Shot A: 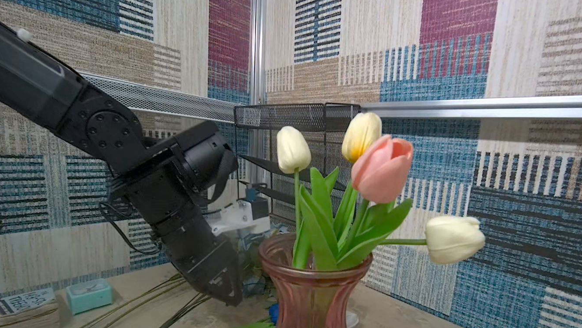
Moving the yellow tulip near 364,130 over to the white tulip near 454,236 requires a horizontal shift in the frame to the right.
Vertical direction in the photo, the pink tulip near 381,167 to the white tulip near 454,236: down.
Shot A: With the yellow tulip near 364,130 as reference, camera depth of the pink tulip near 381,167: closer.
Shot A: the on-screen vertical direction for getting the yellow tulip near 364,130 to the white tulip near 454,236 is down
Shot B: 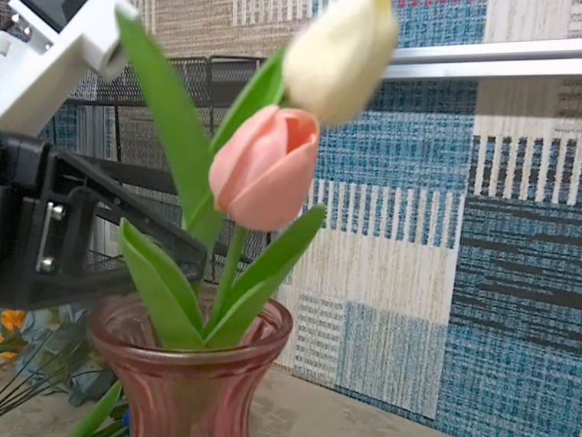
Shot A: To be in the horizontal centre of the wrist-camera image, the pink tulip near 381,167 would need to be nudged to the left.
